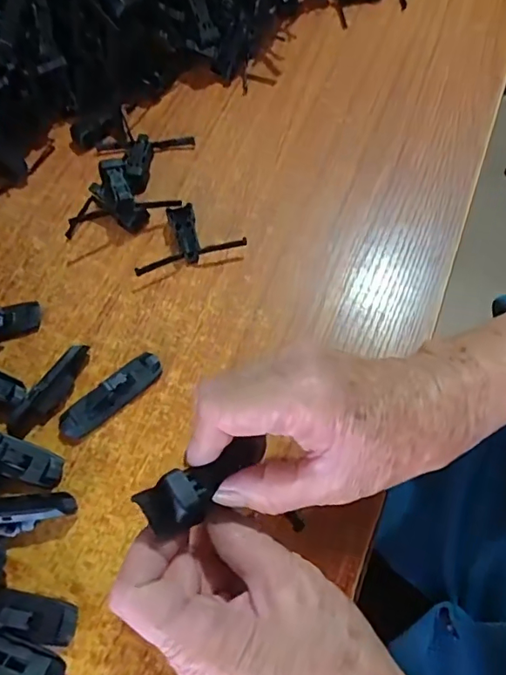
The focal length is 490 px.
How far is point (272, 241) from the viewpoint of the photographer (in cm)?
38.4

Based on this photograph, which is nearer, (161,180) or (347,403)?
(347,403)

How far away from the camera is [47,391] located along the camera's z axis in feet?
1.05

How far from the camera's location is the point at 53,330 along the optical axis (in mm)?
358

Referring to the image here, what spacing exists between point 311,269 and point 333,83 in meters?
0.20

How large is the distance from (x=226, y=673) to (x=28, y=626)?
139mm

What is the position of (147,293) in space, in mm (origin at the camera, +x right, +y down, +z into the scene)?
(-79, -33, 368)

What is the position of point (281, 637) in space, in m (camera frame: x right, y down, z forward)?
(0.011, 0.117, 0.192)

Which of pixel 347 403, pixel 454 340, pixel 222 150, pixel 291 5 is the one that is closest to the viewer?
pixel 347 403

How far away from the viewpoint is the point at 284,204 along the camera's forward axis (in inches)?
15.72

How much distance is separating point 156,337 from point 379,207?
0.20 metres

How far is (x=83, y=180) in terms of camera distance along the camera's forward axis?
16.33 inches

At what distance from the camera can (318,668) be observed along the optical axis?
0.19 meters

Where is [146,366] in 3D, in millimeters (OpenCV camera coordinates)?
(-72, 20, 335)

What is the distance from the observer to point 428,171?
0.40 meters

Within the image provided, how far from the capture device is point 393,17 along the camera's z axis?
493 millimetres

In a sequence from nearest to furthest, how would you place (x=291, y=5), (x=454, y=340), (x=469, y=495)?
1. (x=454, y=340)
2. (x=469, y=495)
3. (x=291, y=5)

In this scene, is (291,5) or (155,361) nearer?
(155,361)

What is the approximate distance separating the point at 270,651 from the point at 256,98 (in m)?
0.43

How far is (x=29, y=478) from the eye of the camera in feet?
1.00

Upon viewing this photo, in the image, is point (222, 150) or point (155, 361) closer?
point (155, 361)

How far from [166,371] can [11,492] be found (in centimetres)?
12.1
